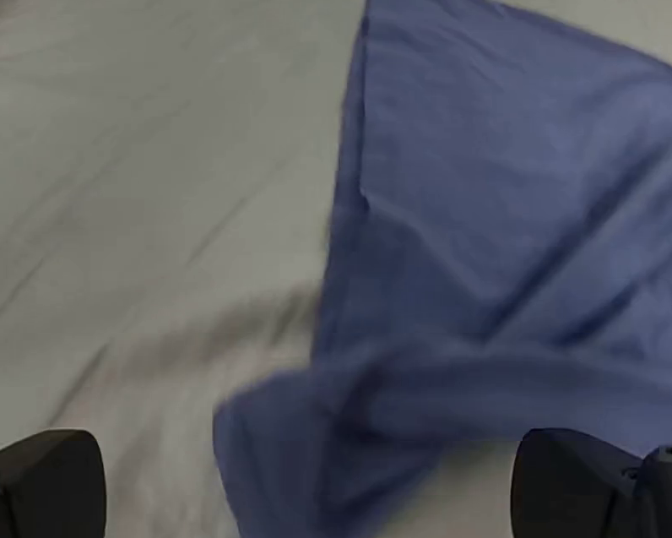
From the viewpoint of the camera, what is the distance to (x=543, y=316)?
0.212 m

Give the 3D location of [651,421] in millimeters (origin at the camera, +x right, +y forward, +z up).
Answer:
(153, 196, -77)

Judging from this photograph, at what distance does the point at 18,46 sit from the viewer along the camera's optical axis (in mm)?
245

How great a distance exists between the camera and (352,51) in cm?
29.5

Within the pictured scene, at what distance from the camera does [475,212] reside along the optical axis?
0.241 metres

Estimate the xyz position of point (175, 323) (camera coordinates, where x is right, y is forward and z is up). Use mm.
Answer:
(-61, 176, -21)

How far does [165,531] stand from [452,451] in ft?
0.353

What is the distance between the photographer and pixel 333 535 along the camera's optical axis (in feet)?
0.484

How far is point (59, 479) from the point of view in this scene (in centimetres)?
7.7

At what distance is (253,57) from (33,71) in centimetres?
13.9

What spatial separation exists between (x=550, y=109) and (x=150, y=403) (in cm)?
30.9

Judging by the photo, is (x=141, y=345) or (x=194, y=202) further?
(x=194, y=202)

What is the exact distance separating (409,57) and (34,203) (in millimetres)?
248

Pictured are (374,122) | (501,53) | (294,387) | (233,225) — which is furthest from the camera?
(501,53)

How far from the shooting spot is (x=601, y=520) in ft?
0.227

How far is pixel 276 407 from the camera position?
0.533ft

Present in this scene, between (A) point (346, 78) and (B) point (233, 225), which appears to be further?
(A) point (346, 78)

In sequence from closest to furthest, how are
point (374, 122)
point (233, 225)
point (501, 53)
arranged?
point (233, 225)
point (374, 122)
point (501, 53)

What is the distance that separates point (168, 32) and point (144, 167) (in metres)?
0.123

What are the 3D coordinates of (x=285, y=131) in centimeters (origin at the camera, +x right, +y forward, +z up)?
(-2.6, 24.3, 7.2)

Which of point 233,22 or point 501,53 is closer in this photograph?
point 233,22

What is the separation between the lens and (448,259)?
221mm

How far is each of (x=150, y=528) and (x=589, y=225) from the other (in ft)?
0.865
